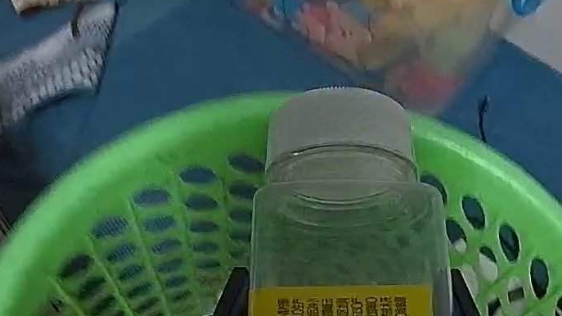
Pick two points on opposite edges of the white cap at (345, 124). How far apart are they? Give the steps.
True span: about 3.6 cm
Edges: (269, 127), (409, 122)
Span in the image = sqrt((409 - 269)^2 + (127 - 122)^2) = 140 px
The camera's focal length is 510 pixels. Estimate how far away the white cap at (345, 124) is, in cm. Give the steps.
Distance = focal length * true span / span in the image = 510 * 3.6 / 140 = 13.1 cm
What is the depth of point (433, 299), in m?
0.094
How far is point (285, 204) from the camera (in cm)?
10.6
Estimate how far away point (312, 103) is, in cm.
12.6
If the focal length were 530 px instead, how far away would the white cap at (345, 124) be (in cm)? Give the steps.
Distance = focal length * true span / span in the image = 530 * 3.6 / 140 = 13.6 cm
